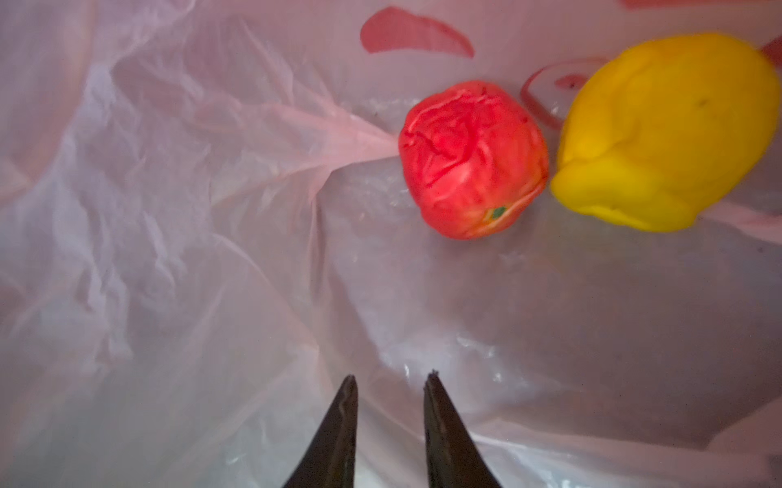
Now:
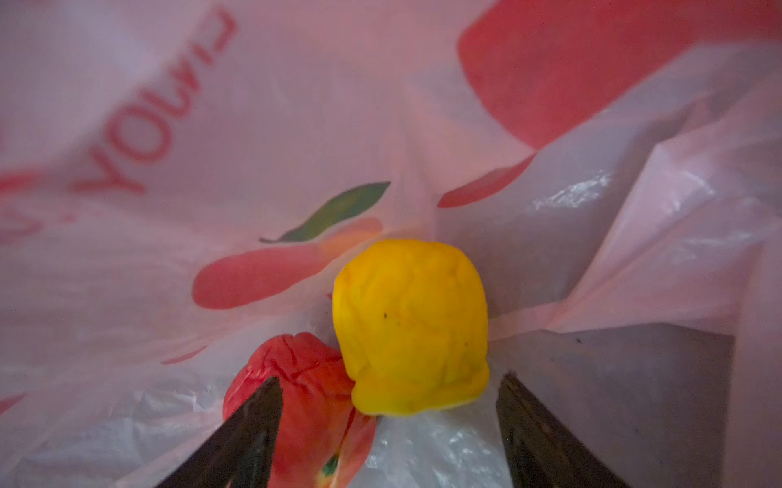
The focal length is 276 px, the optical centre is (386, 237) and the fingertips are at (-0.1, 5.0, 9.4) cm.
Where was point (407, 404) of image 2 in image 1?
[654, 193]
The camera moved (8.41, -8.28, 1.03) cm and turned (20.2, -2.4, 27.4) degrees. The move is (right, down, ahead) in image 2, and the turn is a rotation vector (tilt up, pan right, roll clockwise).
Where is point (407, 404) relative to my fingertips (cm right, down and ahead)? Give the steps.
Match in image 1: (654, 193)
Lens distortion: small
Without the rotation = (654, 193) rotated by (-20.2, 2.4, -27.4) degrees = (630, 169)
Parallax in y = 169 - 404 = -235 px
Pixels from centre = 169 - 237 = -68 px
Depth = (focal length × move down - pixels from centre × move ahead) / parallax = (276 × (-8.28) - (-68) × 1.03) / (-235) = (-2285.28 - (-70.04)) / (-235) = -2215.24 / (-235) = 9.4 cm
Right of the camera ≈ 0.7 cm
Down from the camera ≈ 5.4 cm
Offset = (right, down, depth) - fingertips = (0.7, 5.4, 9.4) - (-0.1, 5.0, 9.4) = (0.8, 0.4, 0.0) cm
Between the fingers? yes
